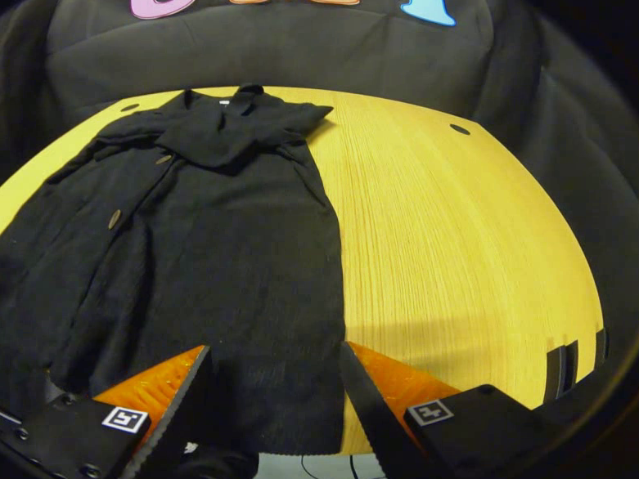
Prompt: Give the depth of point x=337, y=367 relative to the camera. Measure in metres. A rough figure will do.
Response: It's about 0.14 metres away.

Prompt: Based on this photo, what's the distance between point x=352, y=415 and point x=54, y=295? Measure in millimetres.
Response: About 235 millimetres, straight-line.

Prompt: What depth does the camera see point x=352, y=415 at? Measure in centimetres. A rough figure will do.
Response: Estimated at 12 centimetres.

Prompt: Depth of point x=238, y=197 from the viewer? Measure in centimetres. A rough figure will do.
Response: Roughly 24 centimetres from the viewpoint.

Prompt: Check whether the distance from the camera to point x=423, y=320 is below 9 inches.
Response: yes

